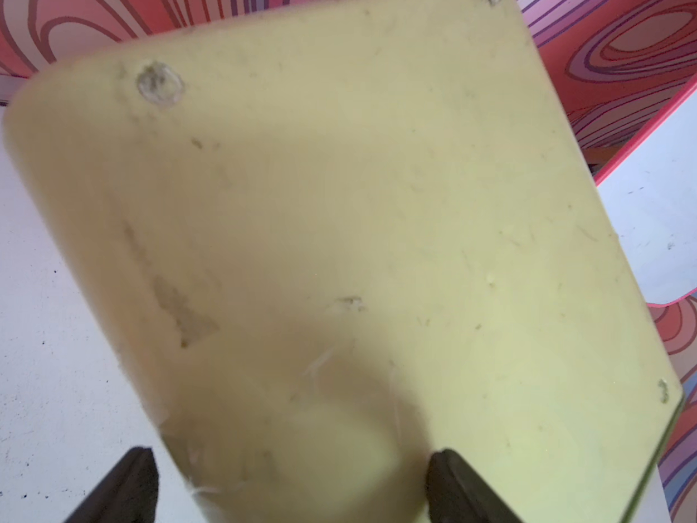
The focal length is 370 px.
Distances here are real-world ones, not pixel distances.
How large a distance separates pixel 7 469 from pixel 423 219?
28.6 cm

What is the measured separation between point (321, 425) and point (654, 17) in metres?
0.466

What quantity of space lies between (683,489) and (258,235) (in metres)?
0.799

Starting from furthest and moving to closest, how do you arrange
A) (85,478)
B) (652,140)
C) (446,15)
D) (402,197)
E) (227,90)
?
1. (652,140)
2. (85,478)
3. (446,15)
4. (402,197)
5. (227,90)

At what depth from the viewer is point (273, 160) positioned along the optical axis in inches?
3.54

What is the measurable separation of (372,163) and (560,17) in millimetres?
340

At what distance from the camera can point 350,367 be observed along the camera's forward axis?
0.091 meters

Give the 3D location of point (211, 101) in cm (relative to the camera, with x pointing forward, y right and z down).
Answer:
(8.4, -3.2, -3.5)

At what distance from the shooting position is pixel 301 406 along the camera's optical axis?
0.082 m

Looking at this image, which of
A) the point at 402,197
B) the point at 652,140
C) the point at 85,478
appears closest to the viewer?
the point at 402,197

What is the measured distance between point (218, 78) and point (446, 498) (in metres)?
0.107

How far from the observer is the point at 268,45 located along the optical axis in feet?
0.313

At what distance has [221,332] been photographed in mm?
76

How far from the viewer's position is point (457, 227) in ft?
0.397

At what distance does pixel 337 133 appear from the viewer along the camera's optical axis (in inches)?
4.01

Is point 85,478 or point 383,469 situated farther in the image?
point 85,478

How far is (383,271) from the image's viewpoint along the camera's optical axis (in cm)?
10.2

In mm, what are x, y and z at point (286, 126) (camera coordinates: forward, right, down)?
(94, -16, -32)

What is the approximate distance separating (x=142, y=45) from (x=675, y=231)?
0.494m

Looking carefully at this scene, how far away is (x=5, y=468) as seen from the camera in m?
0.208

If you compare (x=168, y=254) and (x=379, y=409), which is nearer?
(x=168, y=254)

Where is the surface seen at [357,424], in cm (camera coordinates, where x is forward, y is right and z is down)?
(8.9, 0.2, 3.6)

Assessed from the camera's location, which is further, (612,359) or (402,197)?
(612,359)
